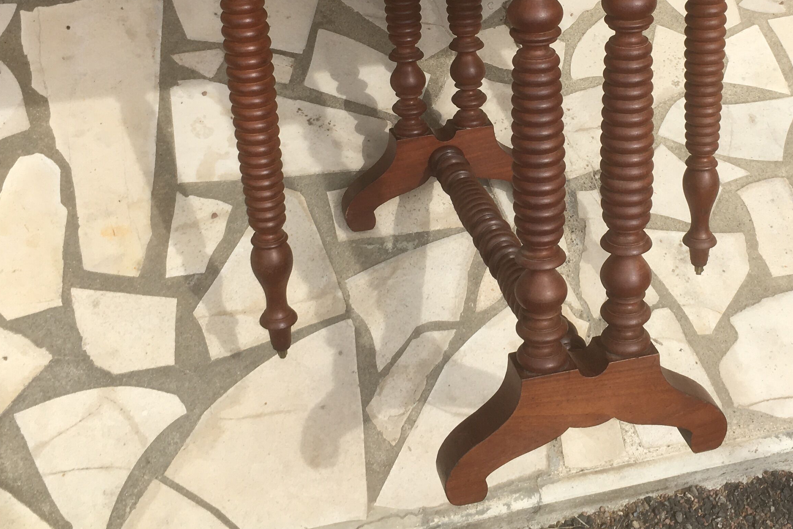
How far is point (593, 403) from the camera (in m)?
1.20
